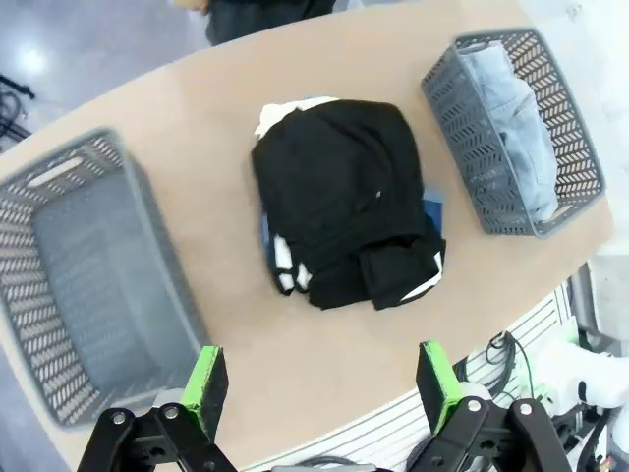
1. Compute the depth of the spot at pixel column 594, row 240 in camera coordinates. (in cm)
The spot at pixel column 594, row 240 sits about 58.8 centimeters away.
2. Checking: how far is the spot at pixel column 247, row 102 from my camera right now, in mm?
473 millimeters, roughly.
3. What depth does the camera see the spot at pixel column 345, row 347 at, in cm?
About 48.3 centimeters.
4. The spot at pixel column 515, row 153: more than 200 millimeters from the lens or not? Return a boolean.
true
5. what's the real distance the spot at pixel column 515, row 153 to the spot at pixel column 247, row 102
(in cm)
Roughly 37.8 centimeters.
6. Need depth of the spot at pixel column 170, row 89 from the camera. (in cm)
About 45.4 centimeters from the camera.
